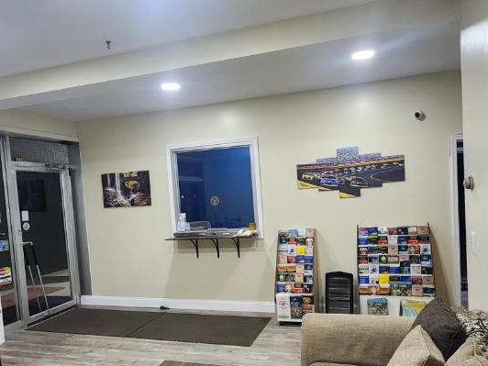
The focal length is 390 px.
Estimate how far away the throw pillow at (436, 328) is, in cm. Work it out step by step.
Edges: (422, 308), (460, 346)
Physical size ≈ 24.0 cm
Size in the image = √((460 - 422)² + (346 - 308)²) = 54 px
Distance = focal length · physical size / size in the image = 390 · 24.0 / 54 = 173.3 cm
